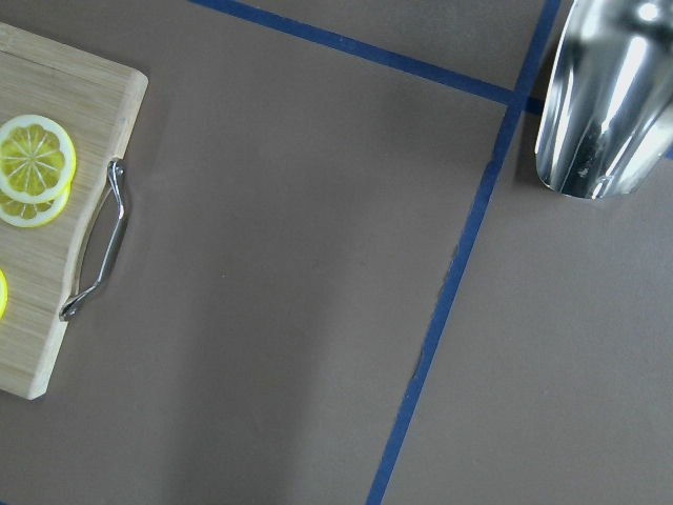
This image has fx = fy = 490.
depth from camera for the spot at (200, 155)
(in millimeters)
approximately 342 millimeters

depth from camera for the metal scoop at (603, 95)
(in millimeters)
approximately 303 millimeters

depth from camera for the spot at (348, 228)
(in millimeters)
approximately 338 millimeters

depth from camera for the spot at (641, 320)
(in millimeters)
approximately 329 millimeters

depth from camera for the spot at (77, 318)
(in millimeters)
approximately 349 millimeters

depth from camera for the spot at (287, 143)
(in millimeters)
approximately 338 millimeters

